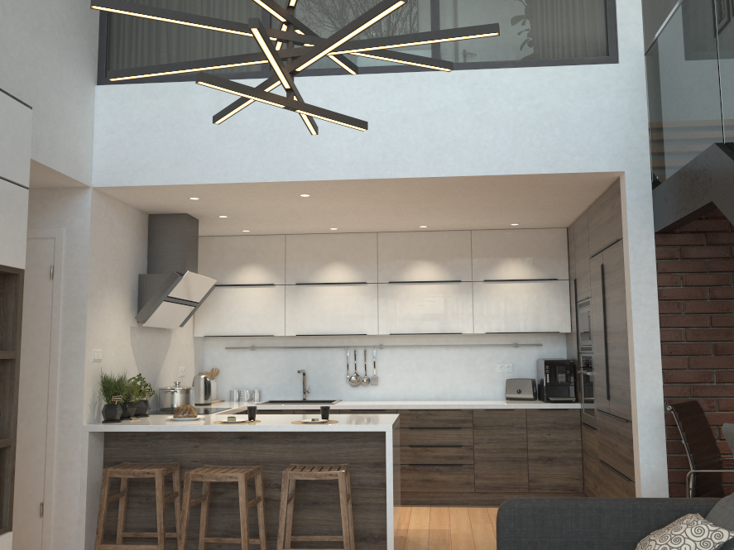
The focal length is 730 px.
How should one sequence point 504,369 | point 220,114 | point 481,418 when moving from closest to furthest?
point 220,114 → point 481,418 → point 504,369

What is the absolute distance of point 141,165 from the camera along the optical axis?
4.86 m

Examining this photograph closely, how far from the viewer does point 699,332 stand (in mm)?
4404

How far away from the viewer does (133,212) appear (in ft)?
18.2

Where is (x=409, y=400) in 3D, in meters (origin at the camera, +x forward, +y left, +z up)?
(6.79, -0.39, -1.16)

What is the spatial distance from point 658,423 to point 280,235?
378 centimetres

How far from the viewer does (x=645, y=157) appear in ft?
14.9

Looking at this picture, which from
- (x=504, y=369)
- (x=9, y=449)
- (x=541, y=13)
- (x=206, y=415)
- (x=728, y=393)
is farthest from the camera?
(x=504, y=369)

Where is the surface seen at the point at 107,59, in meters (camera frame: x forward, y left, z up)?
(5.02, 1.77, 1.47)

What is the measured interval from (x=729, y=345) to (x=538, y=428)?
2.14 meters

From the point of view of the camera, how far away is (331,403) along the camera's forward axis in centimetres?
645

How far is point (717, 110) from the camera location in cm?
354

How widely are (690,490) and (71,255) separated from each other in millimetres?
3985

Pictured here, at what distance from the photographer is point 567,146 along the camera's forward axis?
181 inches

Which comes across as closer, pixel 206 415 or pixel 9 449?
pixel 9 449

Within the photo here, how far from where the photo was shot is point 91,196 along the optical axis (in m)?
4.88

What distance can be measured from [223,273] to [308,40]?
4926 millimetres

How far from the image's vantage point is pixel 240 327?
6805 mm

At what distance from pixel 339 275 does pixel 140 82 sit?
2.58 metres

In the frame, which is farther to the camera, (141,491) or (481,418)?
(481,418)

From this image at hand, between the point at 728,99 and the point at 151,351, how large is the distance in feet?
14.5

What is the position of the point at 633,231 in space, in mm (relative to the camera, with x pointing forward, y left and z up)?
(4503, -1644, 271)

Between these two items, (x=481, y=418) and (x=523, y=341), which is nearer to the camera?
(x=481, y=418)
